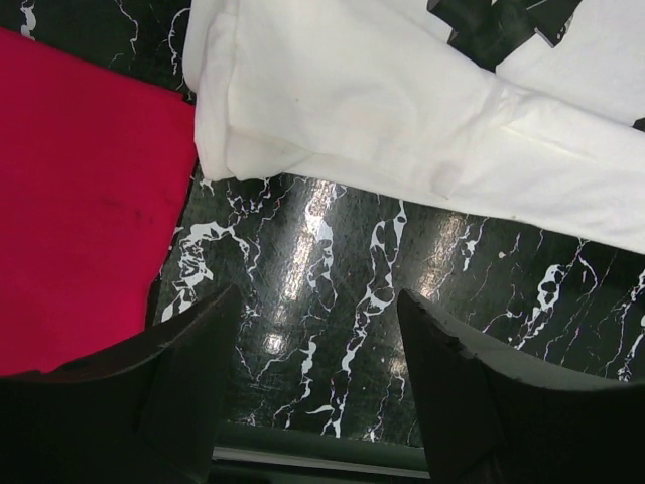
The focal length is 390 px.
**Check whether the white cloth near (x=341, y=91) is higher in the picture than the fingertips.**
Yes.

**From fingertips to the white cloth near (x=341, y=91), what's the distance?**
171 millimetres.

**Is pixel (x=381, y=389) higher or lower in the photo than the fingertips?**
Lower.

